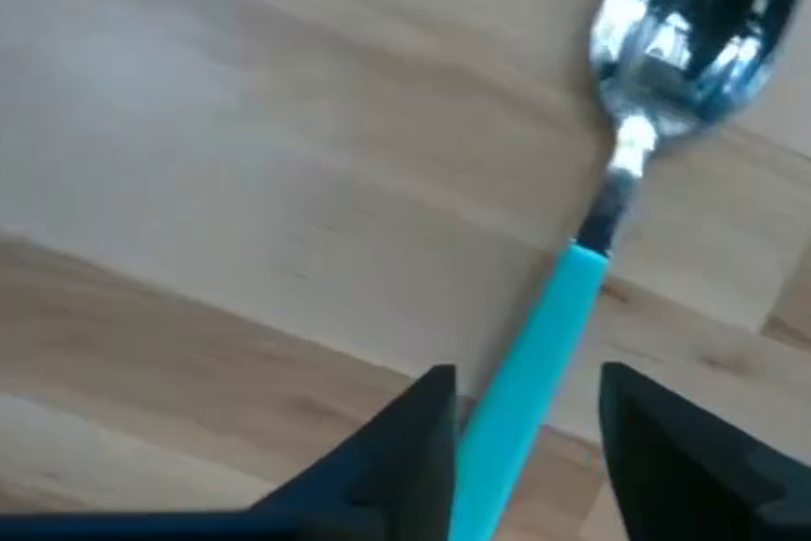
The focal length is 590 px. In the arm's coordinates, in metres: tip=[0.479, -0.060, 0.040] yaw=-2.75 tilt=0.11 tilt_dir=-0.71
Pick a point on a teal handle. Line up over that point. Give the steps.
Teal handle: pixel (513, 421)
Spot straight below the gripper: (530, 329)
Offset right in the image: about -0.005 m
Offset up in the image: about -0.024 m
Image right, in the arm's axes = (cos(yaw), sin(yaw)) = (cos(-2.75), sin(-2.75)) = (-0.924, -0.382)
Image up, in the arm's axes = (-sin(yaw), cos(yaw)) = (0.382, -0.924)
Move = offset right * image right + offset up * image up = -0.005 * (-0.924, -0.382) + (-0.024) * (0.382, -0.924) = (-0.005, 0.024) m
Target = tip + move = (0.479, -0.060) + (-0.005, 0.024) = (0.474, -0.036) m
Length of the move = sqrt((-0.005)^2 + 0.024^2) = 0.025 m
Lined up before moving (within 0.02 m)? 0.025 >= 0.02, so no
